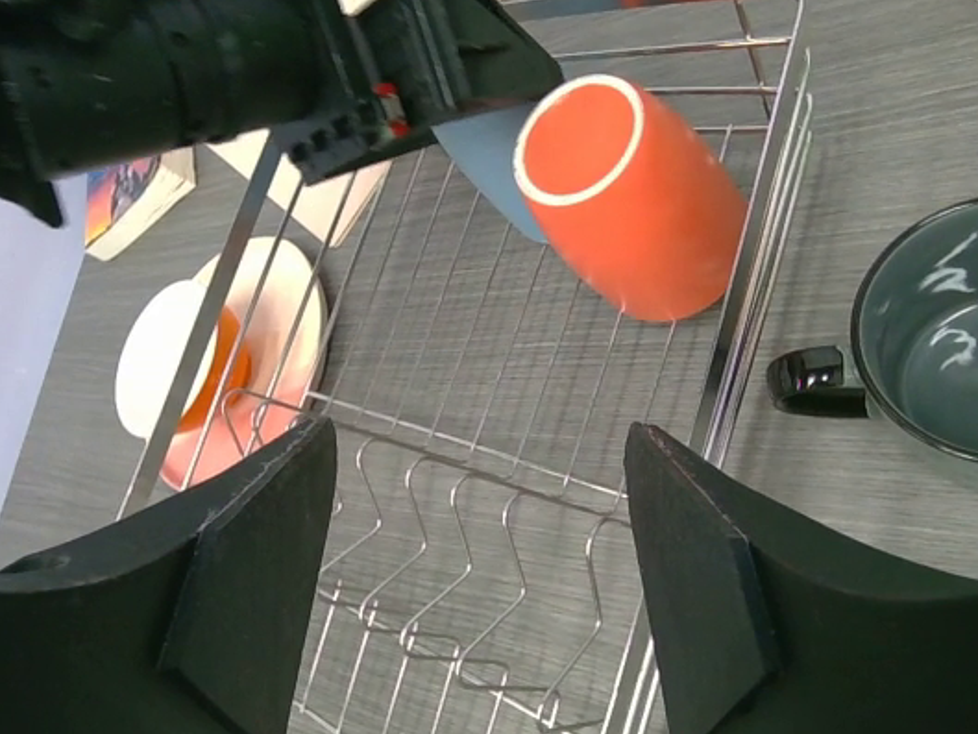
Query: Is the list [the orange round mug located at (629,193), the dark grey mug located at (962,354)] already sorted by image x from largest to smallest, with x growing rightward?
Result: no
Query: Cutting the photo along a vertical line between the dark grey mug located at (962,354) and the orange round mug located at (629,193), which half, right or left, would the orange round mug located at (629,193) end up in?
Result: left
